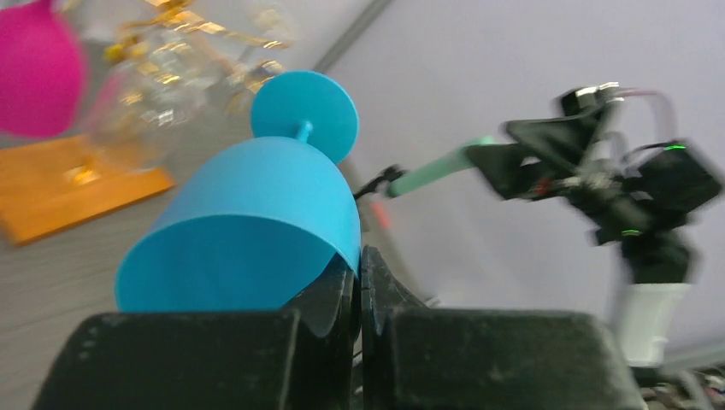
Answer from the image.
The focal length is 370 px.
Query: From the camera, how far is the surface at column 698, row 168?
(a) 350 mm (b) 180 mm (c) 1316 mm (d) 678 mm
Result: (a) 350 mm
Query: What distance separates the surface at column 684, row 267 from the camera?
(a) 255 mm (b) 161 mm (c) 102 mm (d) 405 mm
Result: (d) 405 mm
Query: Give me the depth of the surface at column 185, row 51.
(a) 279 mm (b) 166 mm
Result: (a) 279 mm
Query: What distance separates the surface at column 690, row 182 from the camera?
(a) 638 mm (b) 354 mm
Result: (b) 354 mm
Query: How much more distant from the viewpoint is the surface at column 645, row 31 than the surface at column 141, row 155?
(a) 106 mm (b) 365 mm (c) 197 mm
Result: (b) 365 mm
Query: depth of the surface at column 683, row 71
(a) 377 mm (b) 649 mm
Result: (b) 649 mm
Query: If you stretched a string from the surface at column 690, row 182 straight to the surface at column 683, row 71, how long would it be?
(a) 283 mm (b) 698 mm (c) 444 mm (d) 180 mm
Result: (c) 444 mm
